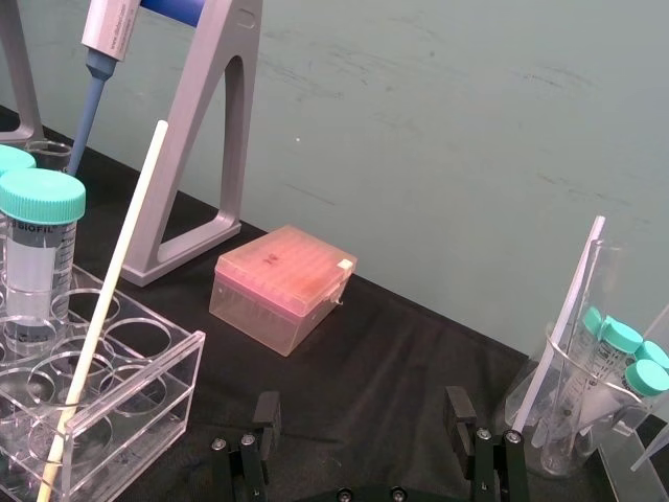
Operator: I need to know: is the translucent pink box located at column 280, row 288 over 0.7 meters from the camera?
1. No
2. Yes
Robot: 1. No
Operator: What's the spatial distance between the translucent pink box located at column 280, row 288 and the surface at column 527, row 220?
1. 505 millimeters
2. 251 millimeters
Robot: 1. 505 millimeters
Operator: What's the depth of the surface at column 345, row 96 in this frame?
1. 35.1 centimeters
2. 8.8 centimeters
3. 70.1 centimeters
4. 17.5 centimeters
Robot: 3. 70.1 centimeters
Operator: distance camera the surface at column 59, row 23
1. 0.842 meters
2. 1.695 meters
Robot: 1. 0.842 meters
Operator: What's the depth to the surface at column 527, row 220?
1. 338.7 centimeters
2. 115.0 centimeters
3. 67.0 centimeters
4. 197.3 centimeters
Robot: 3. 67.0 centimeters
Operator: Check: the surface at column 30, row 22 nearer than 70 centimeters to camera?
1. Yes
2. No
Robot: 2. No
